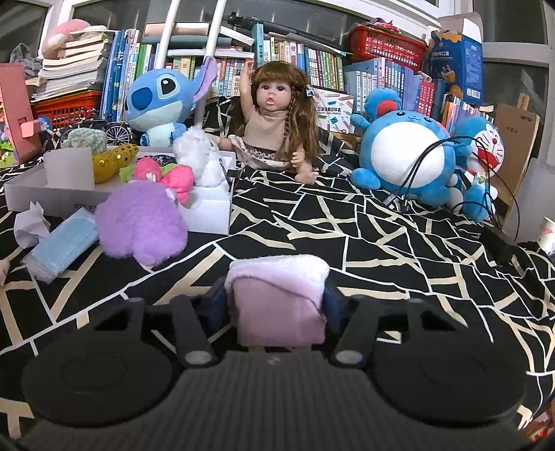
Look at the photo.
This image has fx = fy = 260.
3D dist the Doraemon near (486, 149) to the surface at (472, 181)	0.087 m
the Doraemon near (486, 149) depth estimate	0.428 m
the surface at (222, 137) distance from viewpoint	0.510 m
the surface at (112, 325) distance from lens	0.074 m
range to the surface at (100, 58)	0.404 m
